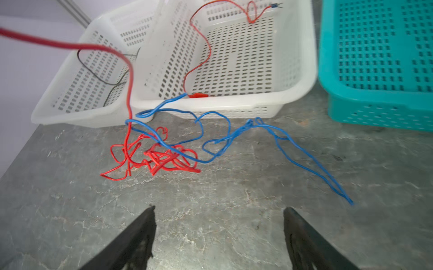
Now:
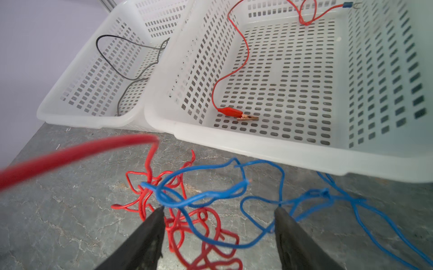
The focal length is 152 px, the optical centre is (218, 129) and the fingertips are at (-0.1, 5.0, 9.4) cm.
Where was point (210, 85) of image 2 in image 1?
[181, 78]
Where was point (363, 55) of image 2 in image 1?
[285, 40]
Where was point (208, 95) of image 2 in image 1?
[180, 86]
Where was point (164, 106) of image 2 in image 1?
[142, 93]
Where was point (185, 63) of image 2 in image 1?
[157, 60]
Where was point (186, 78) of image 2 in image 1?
[159, 72]
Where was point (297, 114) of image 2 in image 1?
[248, 90]
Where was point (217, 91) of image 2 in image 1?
[187, 82]
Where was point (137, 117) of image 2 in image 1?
[122, 104]
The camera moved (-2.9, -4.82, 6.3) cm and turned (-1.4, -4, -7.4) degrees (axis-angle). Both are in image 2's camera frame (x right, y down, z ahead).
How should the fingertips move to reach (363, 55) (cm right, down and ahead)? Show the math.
Same point in image 1: (285, 40)
Lens distortion: small
Without the rotation = (285, 40) rotated by (1.4, 4, 7.4) degrees = (311, 42)
Disparity in x = 311 − 363 = -52 px
Pixels from centre = 311 − 218 = 93 px
Depth = (focal length × move right − pixels from centre × move ahead) ÷ disparity = (152 × (-2.9) − 93 × 6.3) ÷ (-52) = (-440.8 − 585.9) ÷ (-52) = -1026.7 ÷ (-52) = 19.7 cm
Right of the camera ≈ 18.7 cm
Down from the camera ≈ -9.1 cm
From the fingertips = (right, down, depth) − fingertips = (18.7, -9.1, 19.7) − (-0.1, 5.0, 9.4) = (18.8, -14.1, 10.3) cm
Would the fingertips close on that exact spot? no
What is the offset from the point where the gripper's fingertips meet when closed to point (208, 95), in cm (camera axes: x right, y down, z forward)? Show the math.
Same point in image 1: (180, 86)
Lens distortion: small
Without the rotation = (180, 86) rotated by (1.4, 4, 7.4) degrees = (197, 79)
Disparity in y = 79 − 95 = -16 px
Pixels from centre = 79 − 129 = -50 px
Depth = (focal length × move down − pixels from centre × move ahead) ÷ disparity = (152 × (-4.82) − (-50) × 6.3) ÷ (-16) = (-732.64 − (-315)) ÷ (-16) = -417.64 ÷ (-16) = 26.1 cm
Right of the camera ≈ -1.7 cm
Down from the camera ≈ -5.5 cm
From the fingertips = (right, down, depth) − fingertips = (-1.7, -5.5, 26.1) − (-0.1, 5.0, 9.4) = (-1.6, -10.5, 16.7) cm
Would the fingertips close on that exact spot? no
